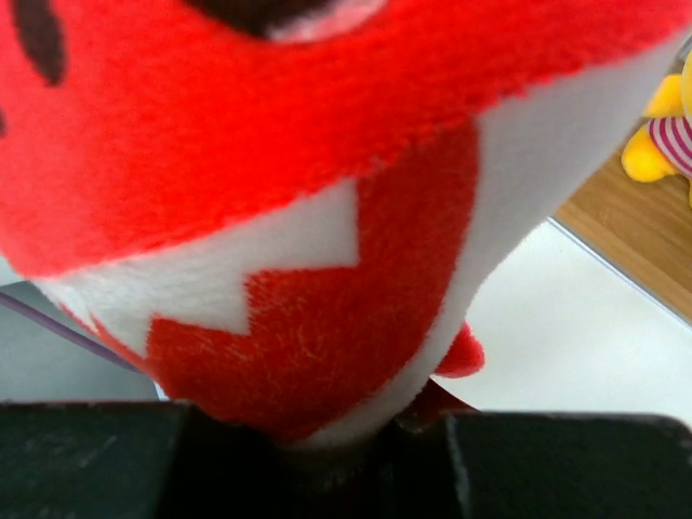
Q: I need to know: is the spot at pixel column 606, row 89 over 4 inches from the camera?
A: no
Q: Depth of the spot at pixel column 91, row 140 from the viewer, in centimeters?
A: 4.7 centimeters
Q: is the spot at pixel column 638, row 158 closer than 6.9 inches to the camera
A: no
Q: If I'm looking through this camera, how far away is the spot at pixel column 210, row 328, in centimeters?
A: 5.4 centimeters
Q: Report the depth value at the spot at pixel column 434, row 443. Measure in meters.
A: 0.032 meters
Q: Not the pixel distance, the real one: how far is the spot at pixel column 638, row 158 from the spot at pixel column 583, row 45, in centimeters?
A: 39.3 centimeters
